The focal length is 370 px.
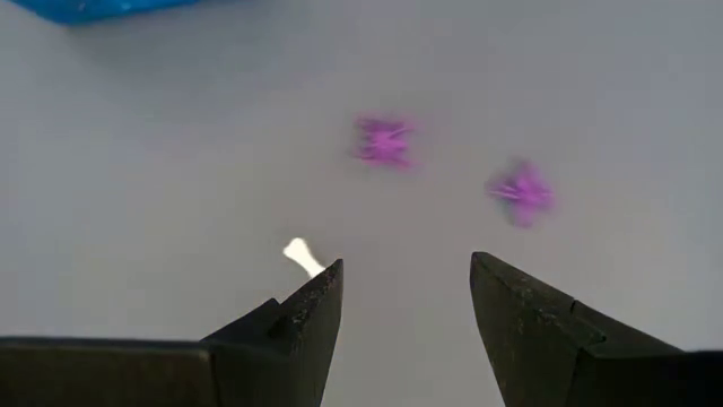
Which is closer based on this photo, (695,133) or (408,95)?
(408,95)

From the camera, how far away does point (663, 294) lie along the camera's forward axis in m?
0.185

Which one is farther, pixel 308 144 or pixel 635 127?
pixel 635 127

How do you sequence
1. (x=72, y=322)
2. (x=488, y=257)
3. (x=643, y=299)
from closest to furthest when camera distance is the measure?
(x=488, y=257) → (x=72, y=322) → (x=643, y=299)

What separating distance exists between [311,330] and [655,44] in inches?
9.54

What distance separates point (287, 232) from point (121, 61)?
0.100 meters

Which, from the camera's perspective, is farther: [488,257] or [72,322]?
[72,322]

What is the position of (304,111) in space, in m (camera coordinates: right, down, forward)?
(-0.027, -0.043, 0.164)

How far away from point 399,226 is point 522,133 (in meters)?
0.079

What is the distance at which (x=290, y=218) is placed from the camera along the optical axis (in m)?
0.158

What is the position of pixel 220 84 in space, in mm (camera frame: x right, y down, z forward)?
(-63, -53, 159)

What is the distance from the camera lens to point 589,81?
0.190 m

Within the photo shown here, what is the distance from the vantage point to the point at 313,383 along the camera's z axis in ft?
0.246

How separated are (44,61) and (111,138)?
4.1 centimetres

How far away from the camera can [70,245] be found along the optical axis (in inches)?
5.62

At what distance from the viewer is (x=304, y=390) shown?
0.069 m

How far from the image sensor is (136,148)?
150mm

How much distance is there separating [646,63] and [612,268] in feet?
0.374

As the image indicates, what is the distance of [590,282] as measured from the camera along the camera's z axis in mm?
179

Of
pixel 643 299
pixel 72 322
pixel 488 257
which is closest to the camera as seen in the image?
pixel 488 257

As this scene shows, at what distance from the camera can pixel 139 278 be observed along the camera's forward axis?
0.146 meters

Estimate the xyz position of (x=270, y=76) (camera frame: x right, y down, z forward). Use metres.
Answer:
(-0.042, -0.058, 0.163)

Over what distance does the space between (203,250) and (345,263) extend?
59 millimetres
